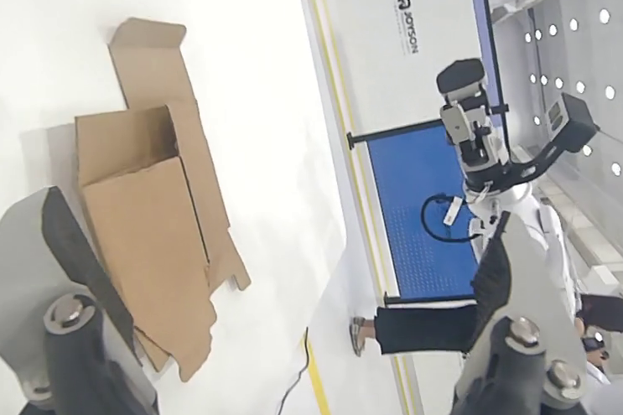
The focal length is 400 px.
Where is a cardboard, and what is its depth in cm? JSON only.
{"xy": [147, 178], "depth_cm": 24.4}
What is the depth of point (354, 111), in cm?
314.4
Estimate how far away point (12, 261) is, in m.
0.080
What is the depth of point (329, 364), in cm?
211.7
